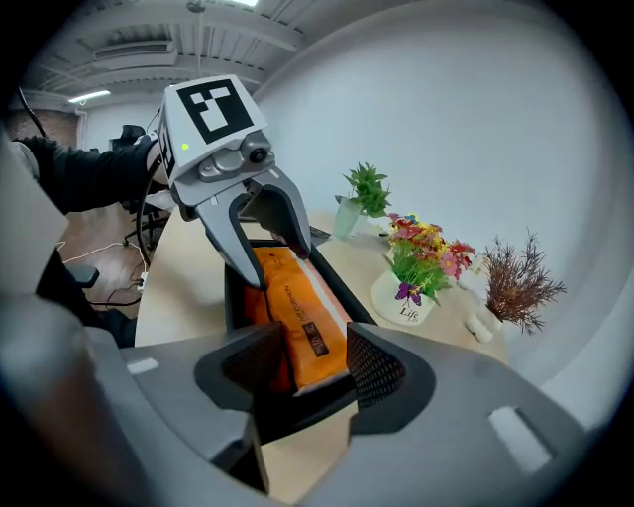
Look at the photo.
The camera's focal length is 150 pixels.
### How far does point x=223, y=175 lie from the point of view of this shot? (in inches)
about 4.2in

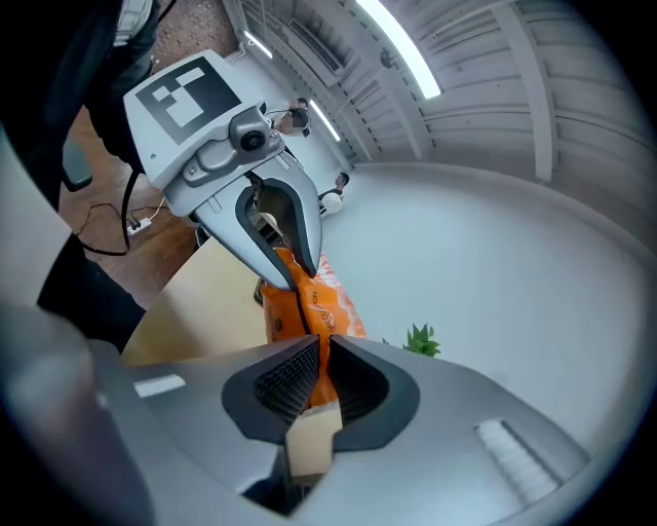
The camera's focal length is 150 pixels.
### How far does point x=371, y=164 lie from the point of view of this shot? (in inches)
about 114.6in

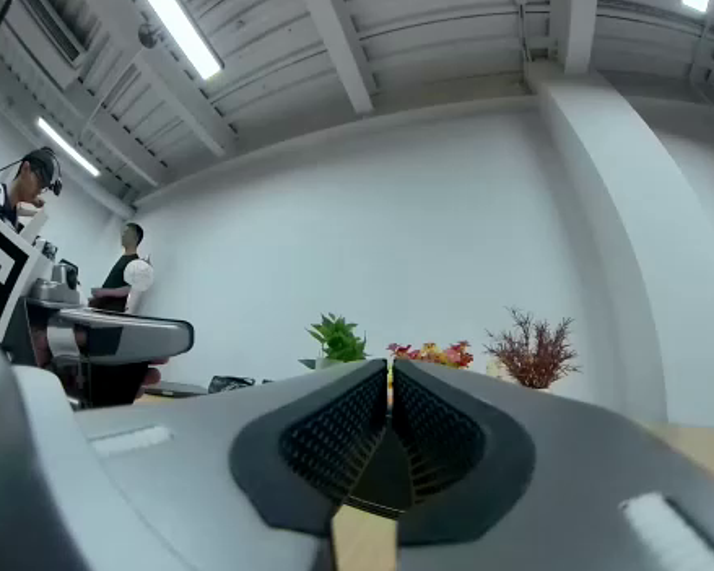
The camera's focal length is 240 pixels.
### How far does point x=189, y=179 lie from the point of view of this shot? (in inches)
about 96.2in

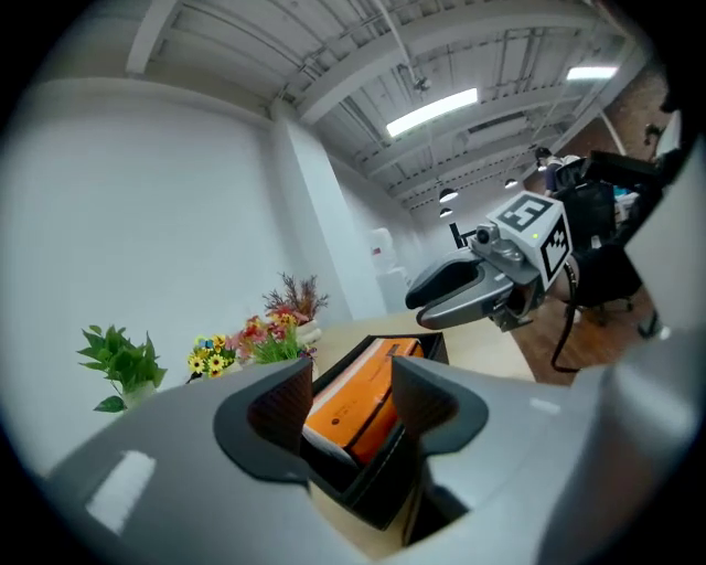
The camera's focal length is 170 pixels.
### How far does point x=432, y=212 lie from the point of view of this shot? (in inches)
about 180.3in

